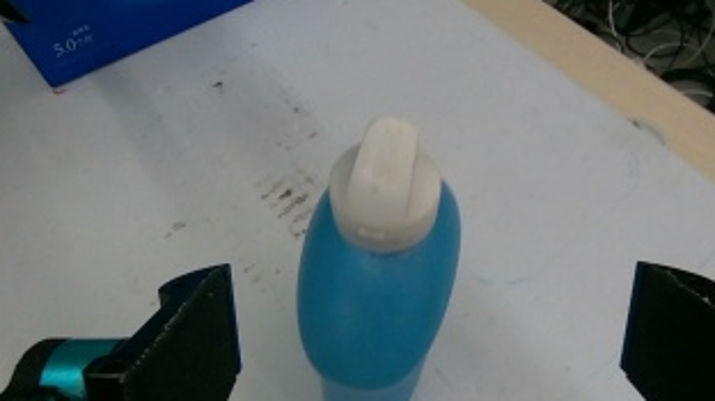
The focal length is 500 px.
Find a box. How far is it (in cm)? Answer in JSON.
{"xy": [97, 24], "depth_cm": 41.2}
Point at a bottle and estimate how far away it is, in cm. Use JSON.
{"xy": [379, 257], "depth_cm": 14.9}
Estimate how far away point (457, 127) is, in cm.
40.8
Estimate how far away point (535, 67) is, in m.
0.444
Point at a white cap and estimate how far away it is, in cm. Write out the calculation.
Position in the image: (386, 184)
Opposite edges: (386, 118), (386, 250)
Span in pixels = 250 - 118 = 132 px
Actual span ≈ 3.8 cm
Depth = focal length * actual span / span in pixels = 500 * 3.8 / 132 = 14.4 cm
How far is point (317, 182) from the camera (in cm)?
37.9
